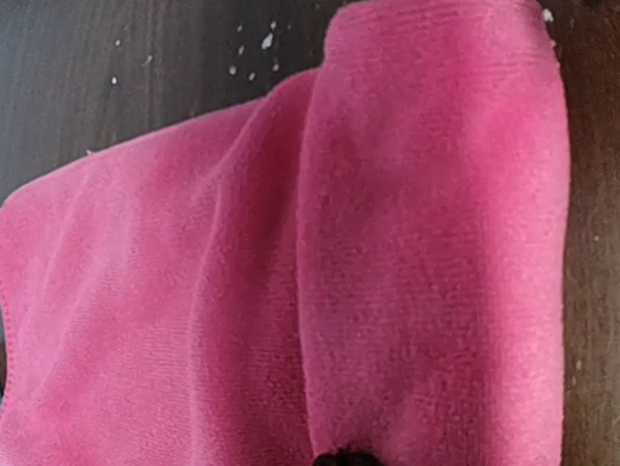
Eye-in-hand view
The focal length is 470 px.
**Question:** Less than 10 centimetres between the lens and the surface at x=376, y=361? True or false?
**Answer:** true

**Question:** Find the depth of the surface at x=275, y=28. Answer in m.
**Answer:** The depth is 0.143 metres.

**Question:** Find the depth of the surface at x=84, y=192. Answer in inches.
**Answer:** 6.4 inches or so.

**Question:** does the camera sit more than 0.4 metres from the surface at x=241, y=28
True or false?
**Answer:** false

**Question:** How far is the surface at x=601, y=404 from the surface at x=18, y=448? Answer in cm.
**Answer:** Approximately 20.7 centimetres.

